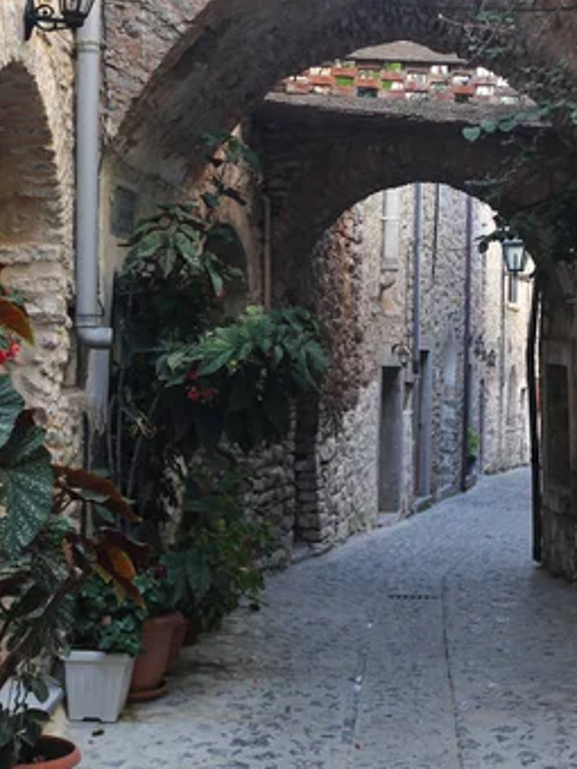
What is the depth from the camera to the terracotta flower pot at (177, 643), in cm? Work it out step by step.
Edge pixels: (176, 614), (169, 672)
Physical size parallel to the image plane: about 28.3 cm
Apparent size = sqrt((176 - 169)^2 + (672 - 614)^2) = 58 px
Focal length: about 1260 px
Depth = focal length * physical size / apparent size = 1260 * 28.3 / 58 = 614.8 cm
